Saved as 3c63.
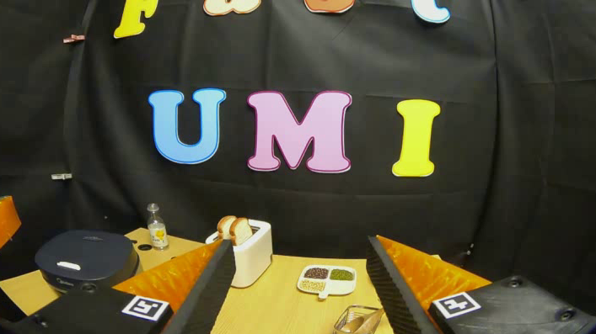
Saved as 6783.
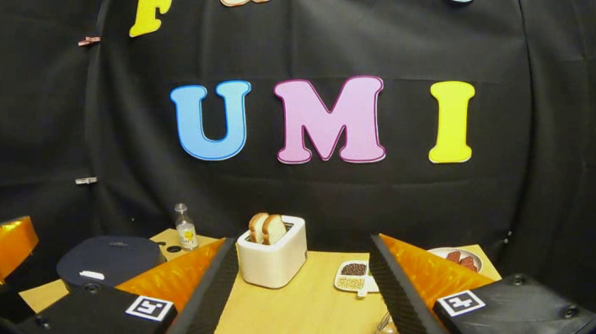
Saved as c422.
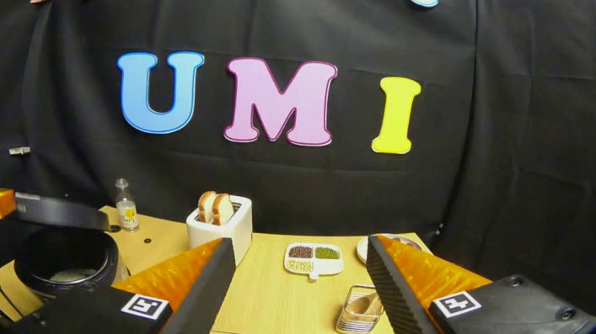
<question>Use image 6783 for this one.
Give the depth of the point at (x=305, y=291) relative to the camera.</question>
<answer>It's roughly 64.3cm from the lens.</answer>
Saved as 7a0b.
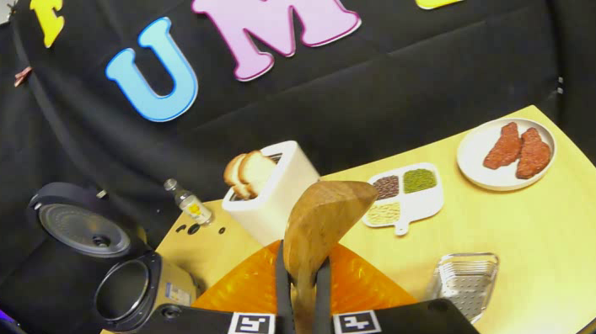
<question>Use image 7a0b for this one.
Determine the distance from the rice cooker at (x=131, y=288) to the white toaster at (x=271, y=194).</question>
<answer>Looks like 36.1cm.</answer>
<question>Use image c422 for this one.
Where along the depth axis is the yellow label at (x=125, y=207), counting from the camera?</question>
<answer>That's 69.8cm.</answer>
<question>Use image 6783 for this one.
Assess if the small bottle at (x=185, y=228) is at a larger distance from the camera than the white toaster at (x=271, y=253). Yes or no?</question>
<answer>Yes</answer>
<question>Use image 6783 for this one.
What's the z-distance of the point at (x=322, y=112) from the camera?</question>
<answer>About 86.1cm.</answer>
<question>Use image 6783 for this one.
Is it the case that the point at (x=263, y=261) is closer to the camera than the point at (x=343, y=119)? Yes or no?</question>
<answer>Yes</answer>
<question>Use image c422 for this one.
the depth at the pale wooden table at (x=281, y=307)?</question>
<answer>Depth: 52.7cm.</answer>
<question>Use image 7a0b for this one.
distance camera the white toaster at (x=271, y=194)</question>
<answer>The camera is 48.5cm from the white toaster at (x=271, y=194).</answer>
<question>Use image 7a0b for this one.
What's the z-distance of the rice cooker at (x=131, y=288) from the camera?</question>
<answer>Maybe 39.3cm.</answer>
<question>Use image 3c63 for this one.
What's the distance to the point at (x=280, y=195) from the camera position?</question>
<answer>Close to 96.7cm.</answer>
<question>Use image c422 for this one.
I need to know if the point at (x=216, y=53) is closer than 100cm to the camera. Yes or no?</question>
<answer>Yes</answer>
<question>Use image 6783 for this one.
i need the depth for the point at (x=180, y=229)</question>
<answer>Looks like 81.7cm.</answer>
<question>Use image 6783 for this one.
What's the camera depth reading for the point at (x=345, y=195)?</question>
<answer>91.2cm.</answer>
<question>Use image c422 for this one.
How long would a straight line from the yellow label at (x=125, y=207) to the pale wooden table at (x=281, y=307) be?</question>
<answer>Estimated: 55.1cm.</answer>
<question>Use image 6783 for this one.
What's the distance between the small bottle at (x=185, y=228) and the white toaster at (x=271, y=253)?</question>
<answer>roughly 36.4cm</answer>
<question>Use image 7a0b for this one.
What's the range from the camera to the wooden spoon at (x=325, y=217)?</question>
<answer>Approximately 10.7cm.</answer>
